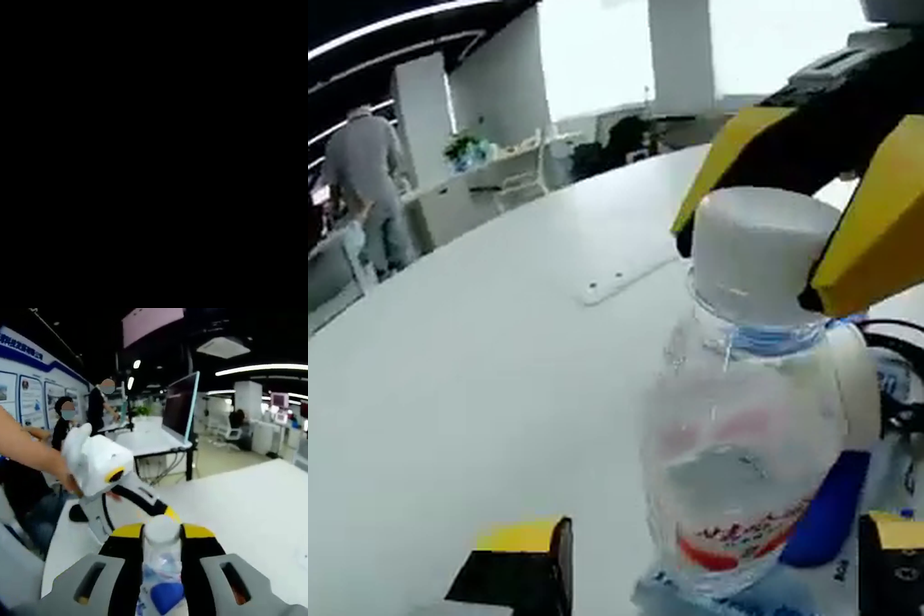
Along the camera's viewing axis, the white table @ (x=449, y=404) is 33.9 centimetres out.
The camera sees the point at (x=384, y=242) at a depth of 215.5 centimetres.
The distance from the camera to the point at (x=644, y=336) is 35.2 centimetres.
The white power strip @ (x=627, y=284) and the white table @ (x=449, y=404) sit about 23.7 centimetres from each other.
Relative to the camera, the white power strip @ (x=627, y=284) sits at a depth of 44.8 centimetres.
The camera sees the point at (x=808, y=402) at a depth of 7.6 centimetres.
